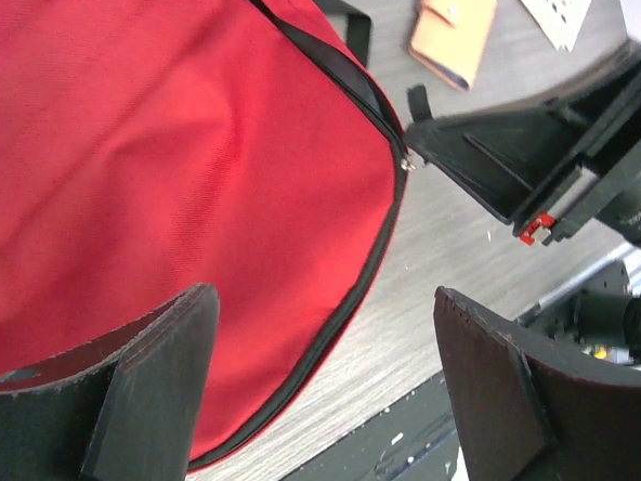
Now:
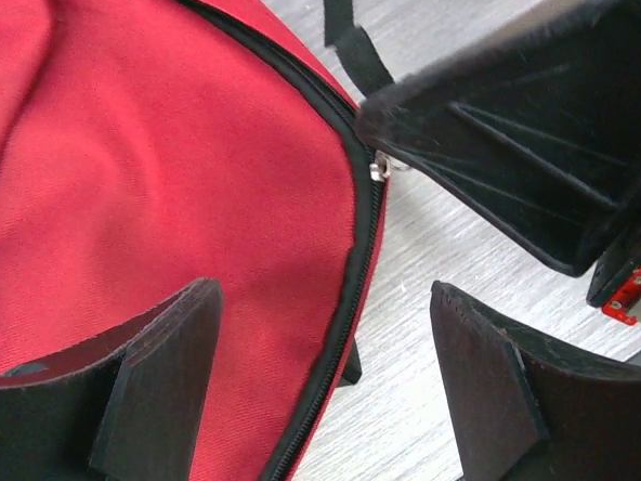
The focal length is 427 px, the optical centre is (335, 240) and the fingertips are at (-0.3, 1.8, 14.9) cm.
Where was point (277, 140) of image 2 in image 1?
[346, 136]
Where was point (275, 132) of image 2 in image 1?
[346, 132]
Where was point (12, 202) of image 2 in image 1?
[153, 119]
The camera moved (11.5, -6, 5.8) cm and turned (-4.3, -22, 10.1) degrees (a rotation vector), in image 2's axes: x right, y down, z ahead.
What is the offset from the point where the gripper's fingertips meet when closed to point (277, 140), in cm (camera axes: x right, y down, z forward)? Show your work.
Match in image 1: (346, 136)
Lens distortion: small
Without the rotation = (346, 136) rotated by (4.3, 22, -10.1) degrees = (497, 75)
Disparity in x = 497 − 277 = 220 px
Pixels from centre = 497 − 335 = 162 px
Depth = (focal length × move right − pixels from centre × move ahead) / disparity = (427 × 11.5 − 162 × 5.8) / 220 = (4910.5 − 939.6) / 220 = 3970.9 / 220 = 18.0 cm
Right of the camera = (x − centre x) × depth / focal length = (277 − 335) × 18.0 / 427 = -2.4 cm
Down from the camera = (y − centre y) × depth / focal length = (140 − 240) × 18.0 / 427 = -4.2 cm
Offset = (right, down, depth) − fingertips = (-2.4, -4.2, 18.0) − (-0.3, 1.8, 14.9) = (-2.1, -6.0, 3.1) cm
Would closing now pinch that exact spot? no
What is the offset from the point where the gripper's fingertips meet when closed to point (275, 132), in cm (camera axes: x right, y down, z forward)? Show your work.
Match in image 1: (346, 132)
Lens distortion: small
Without the rotation = (346, 132) rotated by (4.3, 22, -10.1) degrees = (497, 71)
Disparity in x = 497 − 275 = 222 px
Pixels from centre = 497 − 335 = 162 px
Depth = (focal length × move right − pixels from centre × move ahead) / disparity = (427 × 11.5 − 162 × 5.8) / 222 = (4910.5 − 939.6) / 222 = 3970.9 / 222 = 17.9 cm
Right of the camera = (x − centre x) × depth / focal length = (275 − 335) × 17.9 / 427 = -2.5 cm
Down from the camera = (y − centre y) × depth / focal length = (132 − 240) × 17.9 / 427 = -4.5 cm
Offset = (right, down, depth) − fingertips = (-2.5, -4.5, 17.9) − (-0.3, 1.8, 14.9) = (-2.2, -6.3, 3.0) cm
Would closing now pinch that exact spot? no
